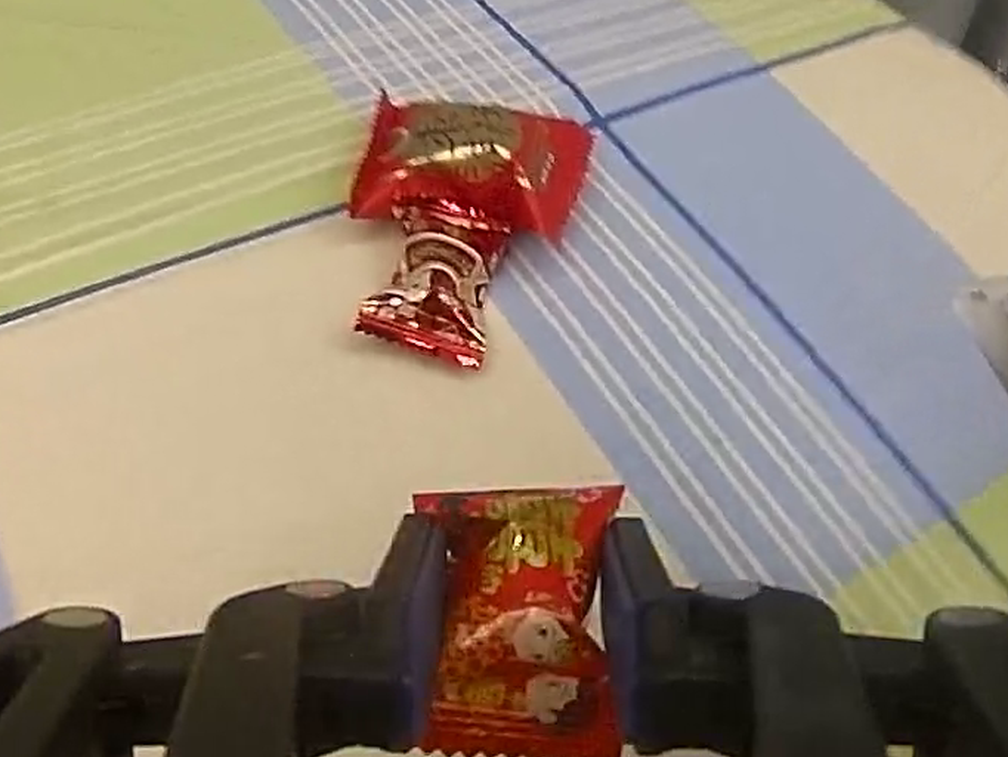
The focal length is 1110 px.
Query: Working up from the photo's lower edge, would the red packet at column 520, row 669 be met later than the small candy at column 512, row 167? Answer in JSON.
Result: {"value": "no"}
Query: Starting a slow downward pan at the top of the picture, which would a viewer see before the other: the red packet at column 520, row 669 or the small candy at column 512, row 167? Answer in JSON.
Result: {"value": "the small candy"}
